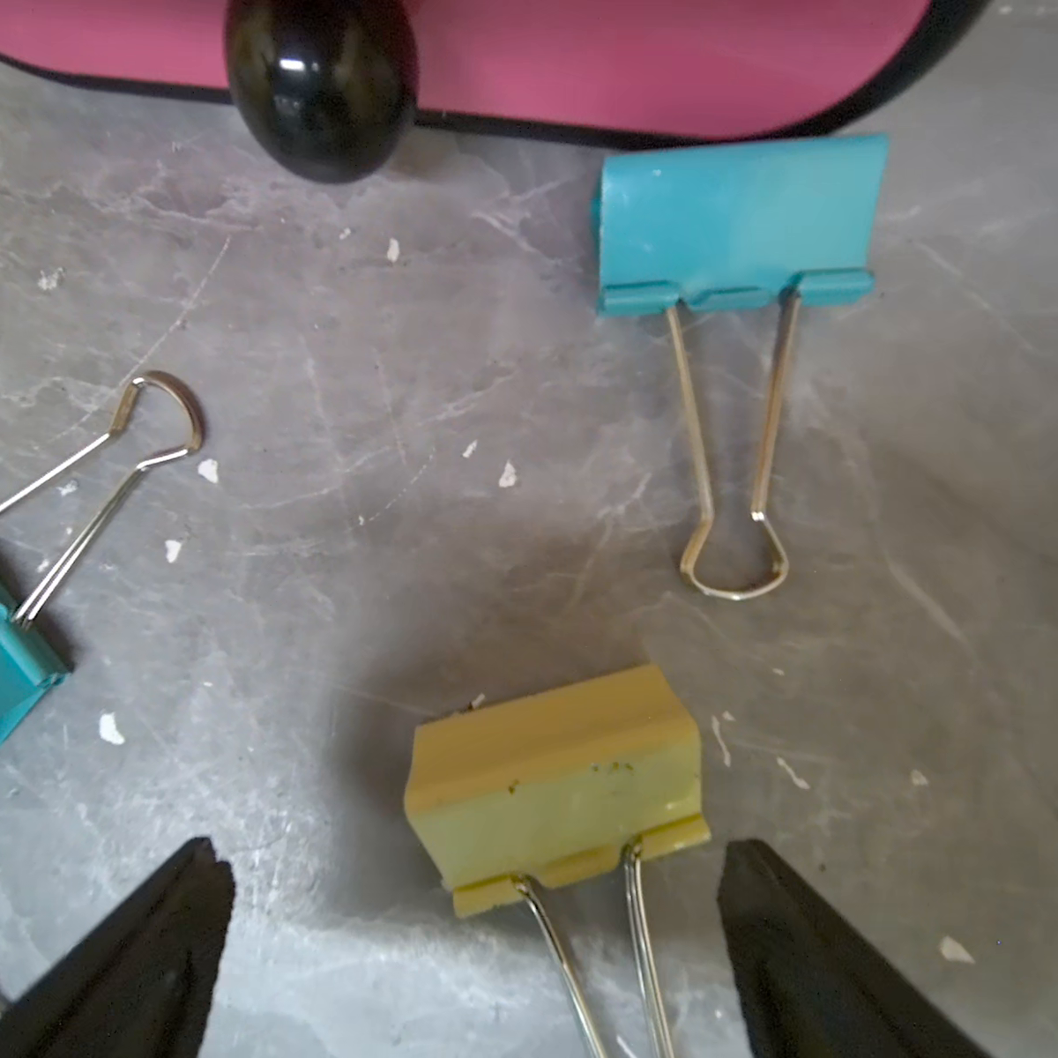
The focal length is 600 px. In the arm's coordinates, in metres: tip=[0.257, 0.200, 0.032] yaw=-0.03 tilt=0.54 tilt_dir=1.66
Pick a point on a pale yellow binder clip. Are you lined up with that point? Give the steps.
Pale yellow binder clip: at (555, 784)
Spot straight below the gripper: (470, 845)
Offset right in the image ≈ 0.015 m
Offset up in the image ≈ 0.010 m
Image right, in the arm's axes = (cos(yaw), sin(yaw)) = (cos(-0.03), sin(-0.03)) = (1.000, -0.030)
Image up, in the arm's axes = (-sin(yaw), cos(yaw)) = (0.030, 1.000)
Move = offset right × image right + offset up × image up = 0.015 × (1.000, -0.030) + 0.010 × (0.030, 1.000) = (0.015, 0.010) m
Target = tip + move = (0.257, 0.200) + (0.015, 0.010) = (0.272, 0.210) m
Length of the move = √(0.015² + 0.010²) = 0.018 m
Lined up (within 0.02 m)? 0.018 < 0.02, so yes
